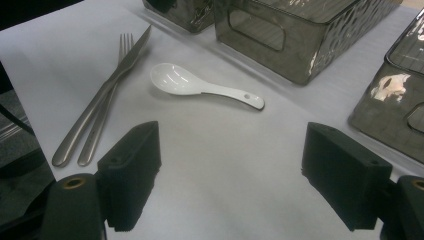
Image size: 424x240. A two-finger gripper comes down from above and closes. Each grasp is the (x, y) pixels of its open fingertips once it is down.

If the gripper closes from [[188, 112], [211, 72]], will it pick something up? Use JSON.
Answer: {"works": true}

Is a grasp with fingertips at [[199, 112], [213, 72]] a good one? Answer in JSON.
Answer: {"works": true}

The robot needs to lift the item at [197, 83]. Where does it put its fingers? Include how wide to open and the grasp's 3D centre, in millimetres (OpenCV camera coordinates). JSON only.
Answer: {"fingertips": [[185, 113], [210, 71]], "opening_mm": 71, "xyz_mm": [-15, -34, 254]}

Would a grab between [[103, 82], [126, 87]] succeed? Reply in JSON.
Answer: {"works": true}

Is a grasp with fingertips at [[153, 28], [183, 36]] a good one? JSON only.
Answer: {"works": false, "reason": "slips"}

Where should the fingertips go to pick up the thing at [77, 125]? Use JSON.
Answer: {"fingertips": [[102, 77], [141, 81]]}

